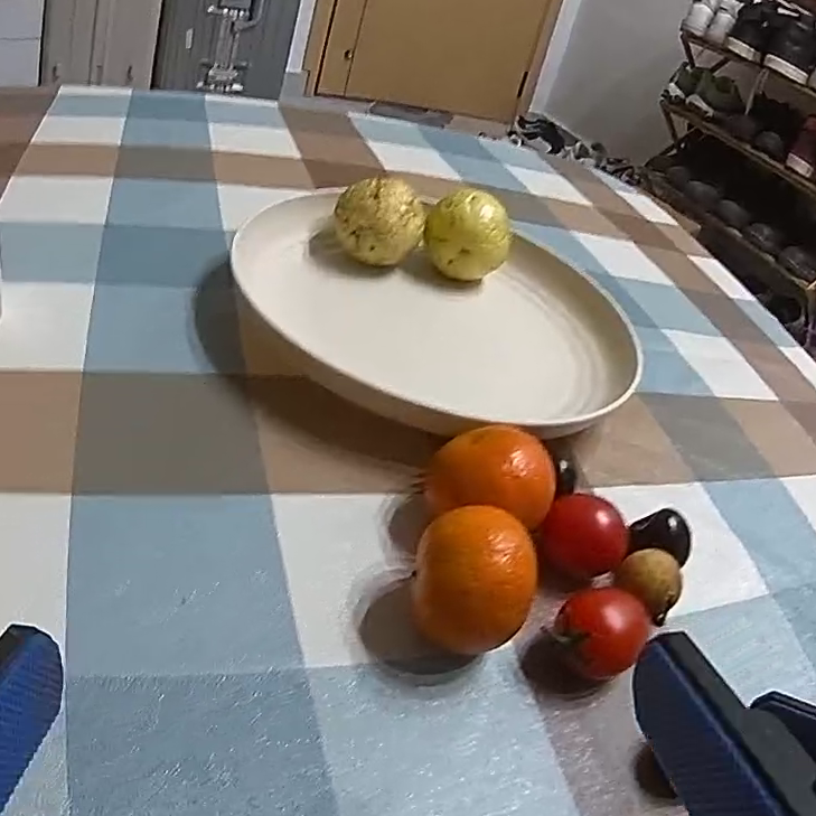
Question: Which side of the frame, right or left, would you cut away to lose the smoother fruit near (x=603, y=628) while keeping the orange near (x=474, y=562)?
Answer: Right

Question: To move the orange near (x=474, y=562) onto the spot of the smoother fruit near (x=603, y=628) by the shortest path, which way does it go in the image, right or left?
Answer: Right

